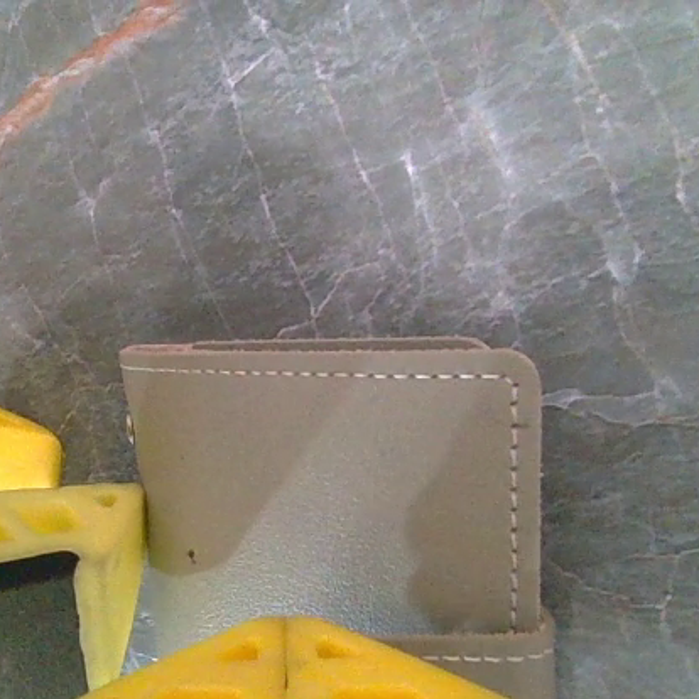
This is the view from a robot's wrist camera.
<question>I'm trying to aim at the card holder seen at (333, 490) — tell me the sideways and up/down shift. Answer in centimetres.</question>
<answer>right: 0.6 cm / up: 1.6 cm</answer>
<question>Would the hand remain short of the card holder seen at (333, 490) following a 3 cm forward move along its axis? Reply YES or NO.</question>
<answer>NO</answer>
